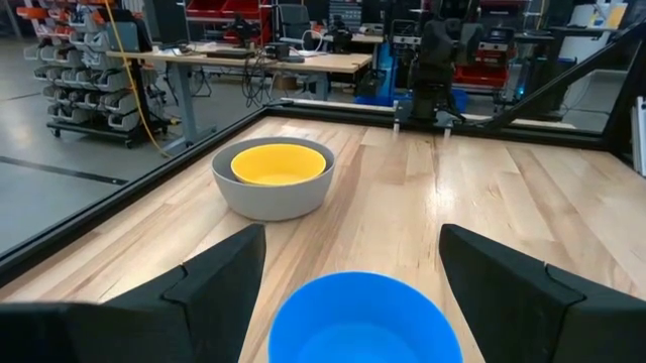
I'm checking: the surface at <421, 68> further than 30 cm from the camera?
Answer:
yes
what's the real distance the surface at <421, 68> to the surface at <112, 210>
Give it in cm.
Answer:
Estimated: 58.4 cm.
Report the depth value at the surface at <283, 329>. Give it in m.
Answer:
Around 0.222 m.
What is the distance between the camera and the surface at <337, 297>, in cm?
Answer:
Roughly 25.5 cm.
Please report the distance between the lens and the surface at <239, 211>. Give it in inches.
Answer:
Estimated at 15.6 in.
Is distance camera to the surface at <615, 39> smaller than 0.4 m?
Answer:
no
